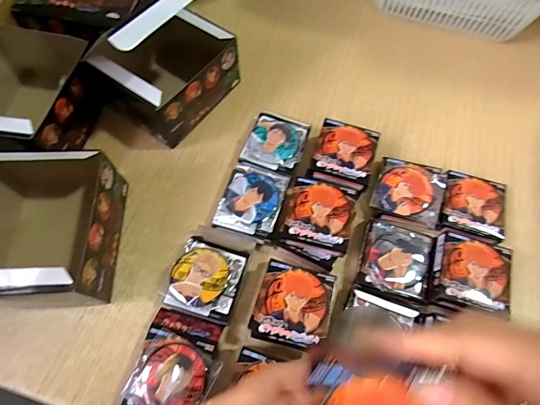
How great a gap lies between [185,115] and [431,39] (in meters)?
0.391

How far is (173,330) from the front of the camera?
322 mm

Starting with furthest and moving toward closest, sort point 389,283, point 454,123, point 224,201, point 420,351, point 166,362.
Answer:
point 454,123 > point 224,201 > point 389,283 > point 166,362 > point 420,351

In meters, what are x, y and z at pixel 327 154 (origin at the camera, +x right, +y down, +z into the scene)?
(0.062, -0.052, 0.377)

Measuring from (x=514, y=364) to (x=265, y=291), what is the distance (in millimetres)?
205

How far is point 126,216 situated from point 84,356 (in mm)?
141

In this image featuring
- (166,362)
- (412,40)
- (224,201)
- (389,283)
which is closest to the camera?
(166,362)

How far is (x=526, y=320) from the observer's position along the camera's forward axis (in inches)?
13.82

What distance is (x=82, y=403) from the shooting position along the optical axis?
0.316 m

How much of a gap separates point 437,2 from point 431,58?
0.071 meters

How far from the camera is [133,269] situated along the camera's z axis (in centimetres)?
36.6

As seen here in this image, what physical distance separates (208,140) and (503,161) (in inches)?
14.40

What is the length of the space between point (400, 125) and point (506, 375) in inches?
13.96

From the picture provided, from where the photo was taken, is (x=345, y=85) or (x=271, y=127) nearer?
(x=271, y=127)

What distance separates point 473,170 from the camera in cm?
42.2

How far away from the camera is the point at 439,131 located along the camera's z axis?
444 mm

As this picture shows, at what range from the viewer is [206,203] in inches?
15.63

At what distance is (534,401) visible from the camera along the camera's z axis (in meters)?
0.135

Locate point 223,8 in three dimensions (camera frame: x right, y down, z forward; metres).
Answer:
(-0.069, -0.289, 0.522)

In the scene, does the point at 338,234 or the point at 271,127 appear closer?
the point at 338,234

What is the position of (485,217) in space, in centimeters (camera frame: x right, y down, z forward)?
(23.1, 1.6, 36.9)

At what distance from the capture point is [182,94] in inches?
14.89

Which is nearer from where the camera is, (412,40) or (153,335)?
(153,335)
